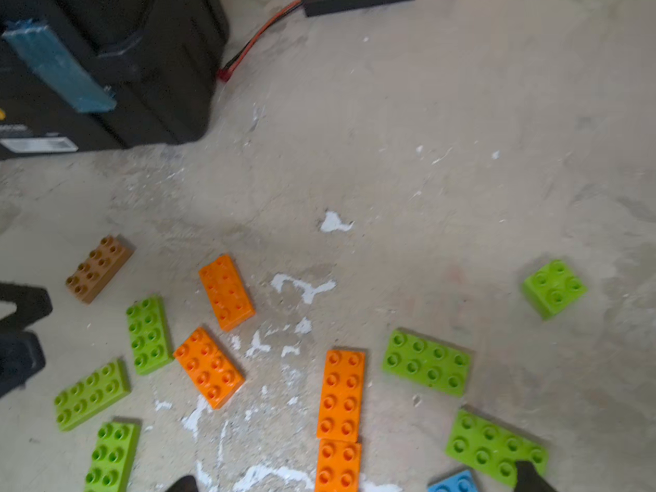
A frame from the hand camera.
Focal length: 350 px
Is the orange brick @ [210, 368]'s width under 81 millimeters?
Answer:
Yes
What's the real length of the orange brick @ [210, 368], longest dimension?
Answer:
It comes to about 65 millimeters.
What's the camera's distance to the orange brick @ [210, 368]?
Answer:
The depth is 300 millimeters.
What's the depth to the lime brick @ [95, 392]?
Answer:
Maybe 310 millimeters.
